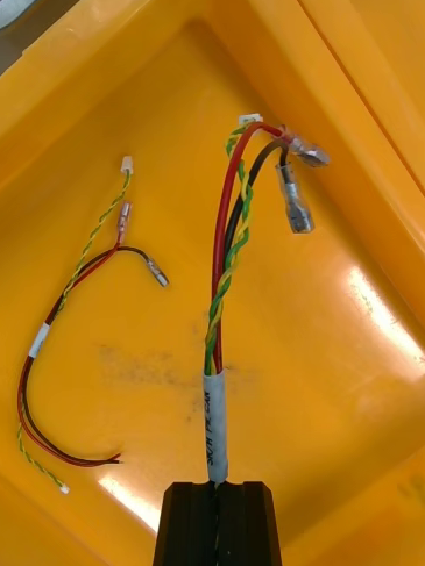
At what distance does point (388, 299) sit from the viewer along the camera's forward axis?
0.917 feet

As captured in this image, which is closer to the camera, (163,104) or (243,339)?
(163,104)

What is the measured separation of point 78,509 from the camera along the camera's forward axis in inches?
11.88

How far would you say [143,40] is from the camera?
19.8 centimetres

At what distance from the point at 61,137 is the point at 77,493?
0.220 m

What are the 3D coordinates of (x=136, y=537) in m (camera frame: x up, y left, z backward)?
(-0.173, 0.051, -0.313)

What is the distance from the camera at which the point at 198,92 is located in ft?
0.769

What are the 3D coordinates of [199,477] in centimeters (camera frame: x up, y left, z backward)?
(-12.8, 0.8, -30.4)

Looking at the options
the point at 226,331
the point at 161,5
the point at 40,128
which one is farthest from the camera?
the point at 226,331

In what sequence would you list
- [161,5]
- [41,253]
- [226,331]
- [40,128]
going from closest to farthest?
[161,5] → [40,128] → [41,253] → [226,331]

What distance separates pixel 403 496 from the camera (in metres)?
0.300

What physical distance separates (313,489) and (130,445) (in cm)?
13.0

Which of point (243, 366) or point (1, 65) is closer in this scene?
point (1, 65)

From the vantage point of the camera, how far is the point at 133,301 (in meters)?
0.264

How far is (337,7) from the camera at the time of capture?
17.1 centimetres

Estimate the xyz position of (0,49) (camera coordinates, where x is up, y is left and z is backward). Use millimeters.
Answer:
(116, 105, -224)

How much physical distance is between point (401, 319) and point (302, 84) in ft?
0.546

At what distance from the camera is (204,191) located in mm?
250

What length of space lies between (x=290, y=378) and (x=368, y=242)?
0.316 ft

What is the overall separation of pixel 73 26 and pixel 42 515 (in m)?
0.285

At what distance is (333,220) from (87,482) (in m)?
0.224

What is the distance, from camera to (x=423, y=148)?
0.189m

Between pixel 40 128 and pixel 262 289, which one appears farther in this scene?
pixel 262 289
